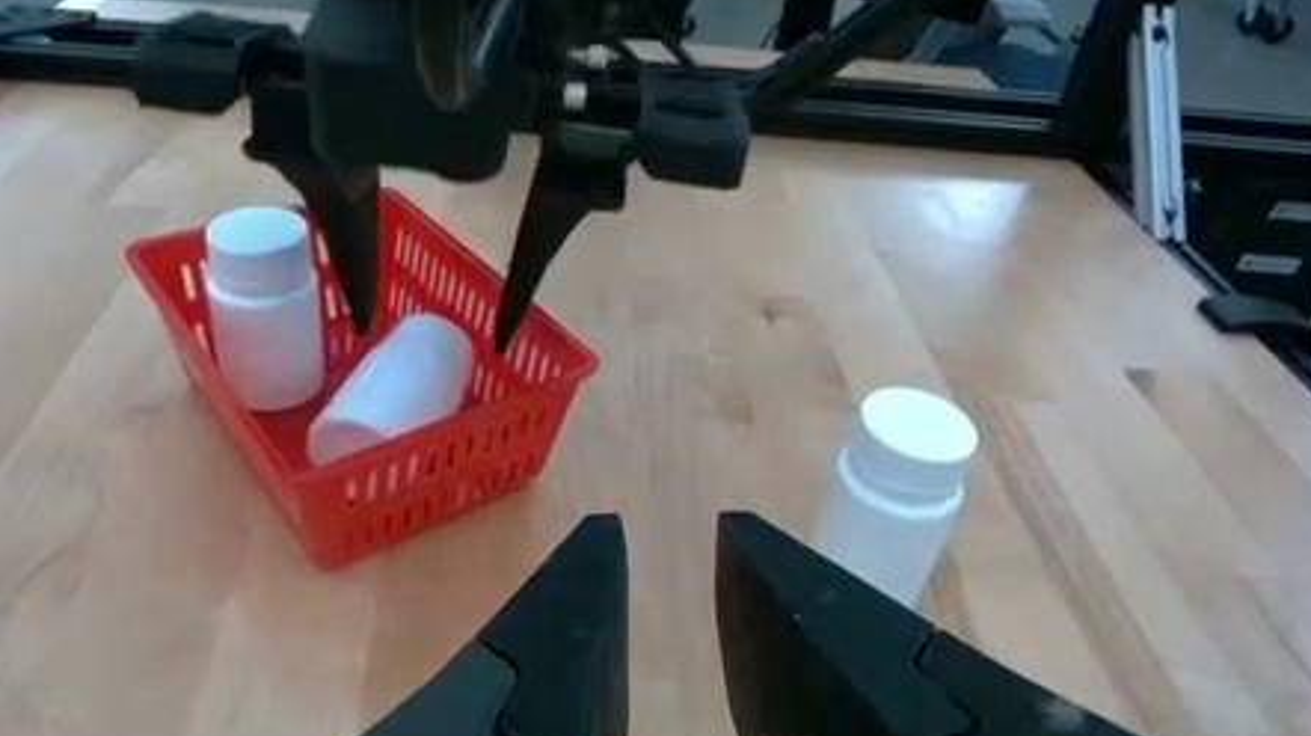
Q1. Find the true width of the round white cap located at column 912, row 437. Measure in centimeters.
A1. roughly 3.5 cm

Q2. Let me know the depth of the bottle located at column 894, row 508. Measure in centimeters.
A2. roughly 28.6 cm

